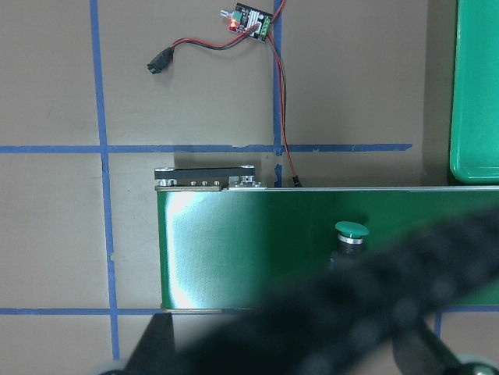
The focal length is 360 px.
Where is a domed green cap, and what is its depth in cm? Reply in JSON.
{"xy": [351, 230], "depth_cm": 42.1}
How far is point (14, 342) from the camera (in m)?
0.541
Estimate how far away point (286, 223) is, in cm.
43.8
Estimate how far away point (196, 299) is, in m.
0.450
